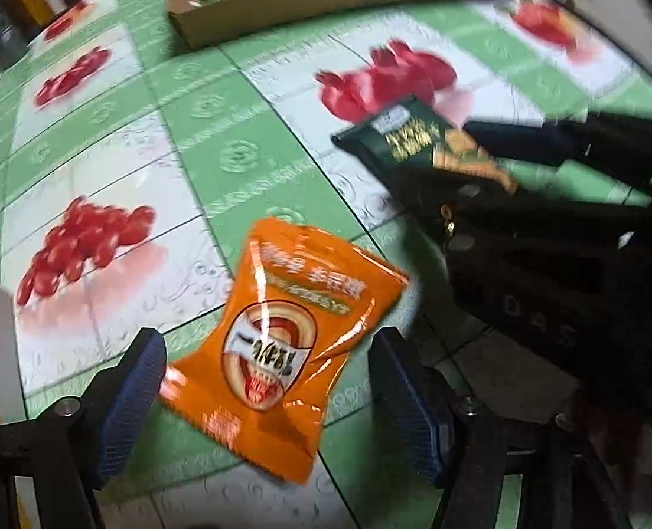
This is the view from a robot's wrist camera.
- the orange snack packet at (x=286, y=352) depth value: 0.123 metres.
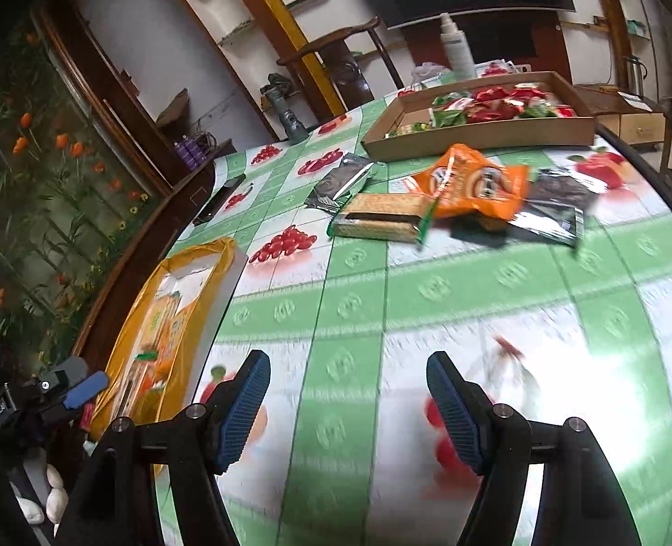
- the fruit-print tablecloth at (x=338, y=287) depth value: 0.242 metres.
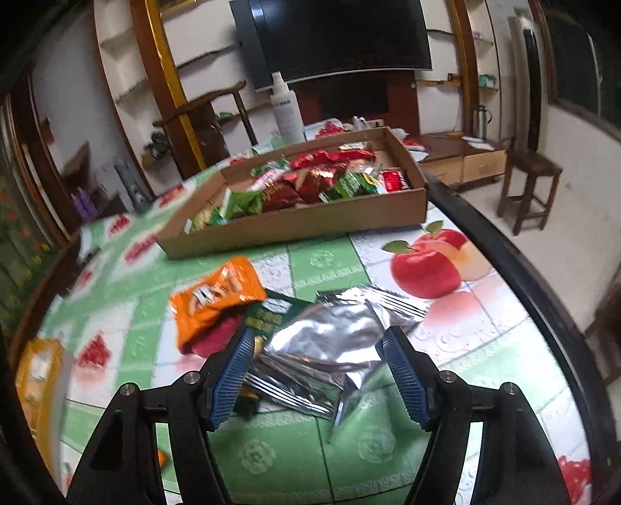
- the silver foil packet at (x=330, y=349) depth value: 0.122 metres.
